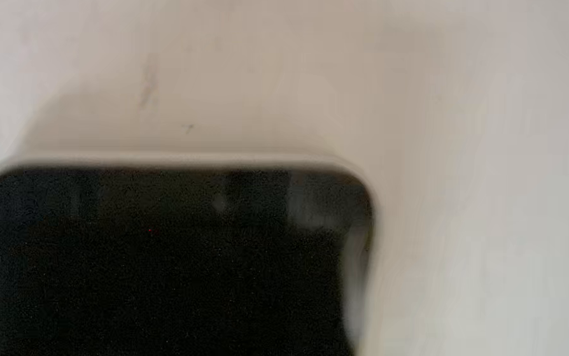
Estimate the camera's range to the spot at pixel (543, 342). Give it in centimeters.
About 11.3 centimeters.
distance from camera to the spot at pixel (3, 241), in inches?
About 2.6 inches.
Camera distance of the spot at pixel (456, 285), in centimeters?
About 10.4 centimeters.
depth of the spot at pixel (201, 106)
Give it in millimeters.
About 80 millimeters.
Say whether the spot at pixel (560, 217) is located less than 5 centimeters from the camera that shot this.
No.
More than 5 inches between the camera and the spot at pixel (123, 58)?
No.
